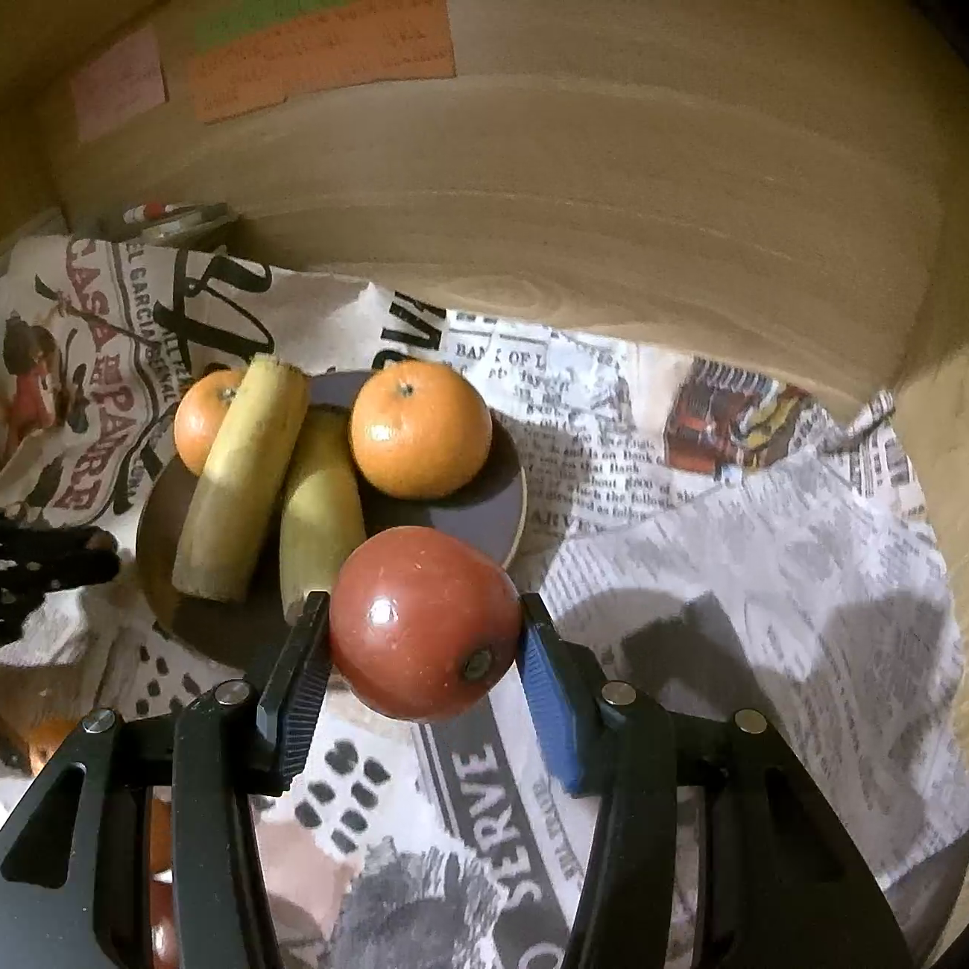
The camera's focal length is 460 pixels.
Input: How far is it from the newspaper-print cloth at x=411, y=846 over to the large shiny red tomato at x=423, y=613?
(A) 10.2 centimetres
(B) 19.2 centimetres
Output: (A)
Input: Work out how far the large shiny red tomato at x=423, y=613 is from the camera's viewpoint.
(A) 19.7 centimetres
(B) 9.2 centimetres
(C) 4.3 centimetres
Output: (B)
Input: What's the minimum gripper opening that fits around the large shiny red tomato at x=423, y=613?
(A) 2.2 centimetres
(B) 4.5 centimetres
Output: (B)
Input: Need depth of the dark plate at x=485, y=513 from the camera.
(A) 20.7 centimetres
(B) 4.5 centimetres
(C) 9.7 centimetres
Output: (A)
